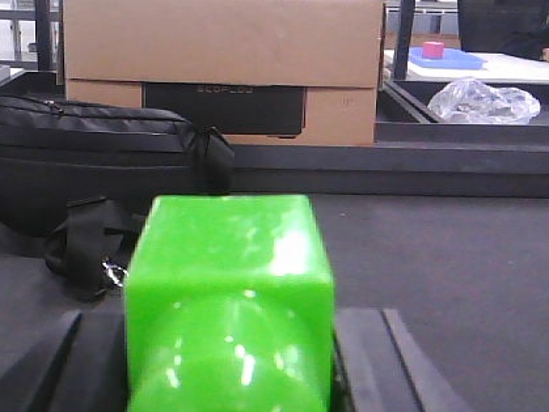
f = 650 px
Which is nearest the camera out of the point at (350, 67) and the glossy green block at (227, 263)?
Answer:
the glossy green block at (227, 263)
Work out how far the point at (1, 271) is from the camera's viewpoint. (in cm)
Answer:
about 70.2 centimetres
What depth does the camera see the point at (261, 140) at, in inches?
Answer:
about 37.0 inches
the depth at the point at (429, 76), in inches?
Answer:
about 79.7 inches
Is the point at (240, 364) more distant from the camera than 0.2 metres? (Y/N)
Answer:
N
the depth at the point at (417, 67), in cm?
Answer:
about 214.2 centimetres
